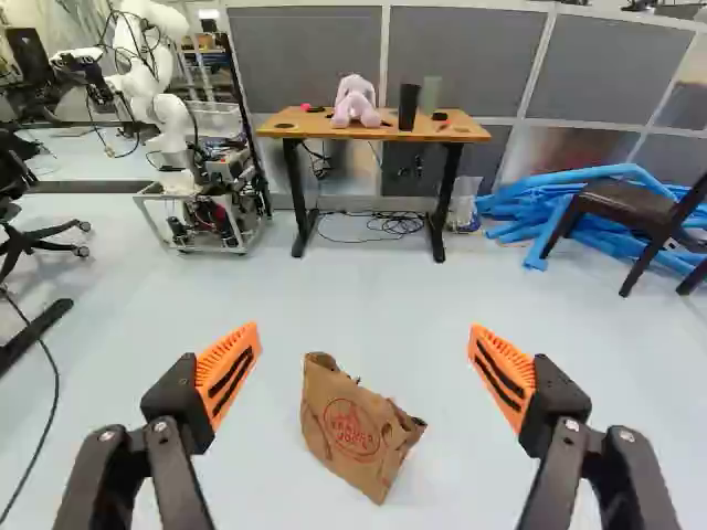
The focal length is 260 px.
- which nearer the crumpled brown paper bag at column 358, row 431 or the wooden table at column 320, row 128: crumpled brown paper bag
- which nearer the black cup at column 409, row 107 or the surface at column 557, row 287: black cup at column 409, row 107
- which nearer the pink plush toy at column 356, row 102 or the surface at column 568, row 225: pink plush toy at column 356, row 102
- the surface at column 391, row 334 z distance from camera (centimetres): 121.8
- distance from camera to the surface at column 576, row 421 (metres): 0.110
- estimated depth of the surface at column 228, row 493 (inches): 31.4
